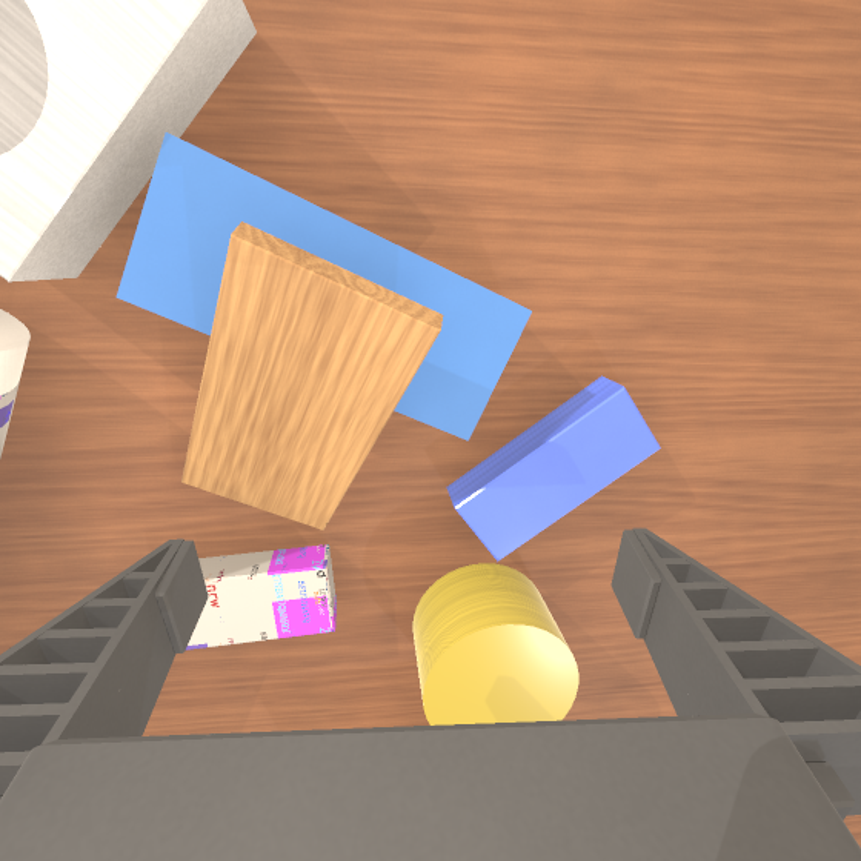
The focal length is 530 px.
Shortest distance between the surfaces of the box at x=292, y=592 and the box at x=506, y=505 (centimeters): 5.5
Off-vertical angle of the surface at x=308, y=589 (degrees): 90
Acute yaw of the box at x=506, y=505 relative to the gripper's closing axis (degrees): 36
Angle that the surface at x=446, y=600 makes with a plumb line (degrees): 0
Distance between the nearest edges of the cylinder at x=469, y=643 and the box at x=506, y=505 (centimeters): 1.3
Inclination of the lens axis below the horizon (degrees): 71
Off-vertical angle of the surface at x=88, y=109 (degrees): 90
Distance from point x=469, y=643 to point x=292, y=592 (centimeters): 7.1
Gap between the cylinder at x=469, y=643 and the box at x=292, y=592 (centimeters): 3.5
